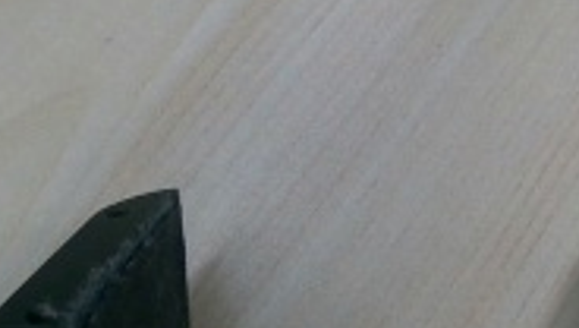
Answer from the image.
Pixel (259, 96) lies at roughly 0.12 m from the camera.
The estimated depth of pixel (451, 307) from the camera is 0.11 m.
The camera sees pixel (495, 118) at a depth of 0.12 m.
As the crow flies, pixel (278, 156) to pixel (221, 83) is 0.02 m.
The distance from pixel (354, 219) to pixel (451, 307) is 0.02 m.
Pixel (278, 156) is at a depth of 0.12 m.
